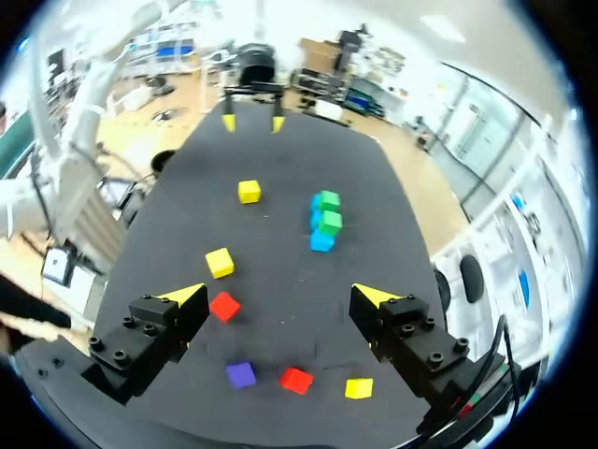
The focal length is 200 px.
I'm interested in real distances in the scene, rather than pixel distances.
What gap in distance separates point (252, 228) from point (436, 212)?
8.682ft

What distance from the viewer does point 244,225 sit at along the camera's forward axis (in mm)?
342

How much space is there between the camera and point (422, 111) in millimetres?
3515

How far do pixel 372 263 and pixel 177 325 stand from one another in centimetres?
36.9

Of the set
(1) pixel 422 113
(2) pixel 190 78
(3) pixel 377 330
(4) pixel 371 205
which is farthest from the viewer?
(1) pixel 422 113

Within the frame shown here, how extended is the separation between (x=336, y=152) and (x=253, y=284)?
47.5 cm

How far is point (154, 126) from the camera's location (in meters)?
1.72

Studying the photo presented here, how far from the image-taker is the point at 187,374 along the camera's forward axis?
17.5 centimetres

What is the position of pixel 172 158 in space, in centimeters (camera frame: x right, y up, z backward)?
(-27.1, 14.2, -39.9)

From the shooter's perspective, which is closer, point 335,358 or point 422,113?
point 335,358

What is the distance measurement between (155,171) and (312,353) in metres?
1.29

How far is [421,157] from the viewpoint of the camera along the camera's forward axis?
3.07 metres

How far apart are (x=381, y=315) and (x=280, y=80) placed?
427.9 centimetres

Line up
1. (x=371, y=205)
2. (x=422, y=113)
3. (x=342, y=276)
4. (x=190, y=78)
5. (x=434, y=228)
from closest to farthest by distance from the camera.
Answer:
(x=342, y=276), (x=371, y=205), (x=434, y=228), (x=190, y=78), (x=422, y=113)

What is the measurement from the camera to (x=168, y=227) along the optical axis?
11.78 inches

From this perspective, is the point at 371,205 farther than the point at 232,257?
Yes

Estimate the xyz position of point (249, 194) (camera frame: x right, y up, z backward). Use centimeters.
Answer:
(-6.8, 4.4, -35.5)

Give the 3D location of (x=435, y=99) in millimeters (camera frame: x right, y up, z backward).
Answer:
(3511, 2788, -2983)

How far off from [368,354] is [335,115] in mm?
2688

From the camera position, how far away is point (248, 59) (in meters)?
0.29

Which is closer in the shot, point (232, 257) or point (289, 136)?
point (232, 257)

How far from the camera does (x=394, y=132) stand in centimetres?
346.5

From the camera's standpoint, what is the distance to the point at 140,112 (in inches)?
73.87
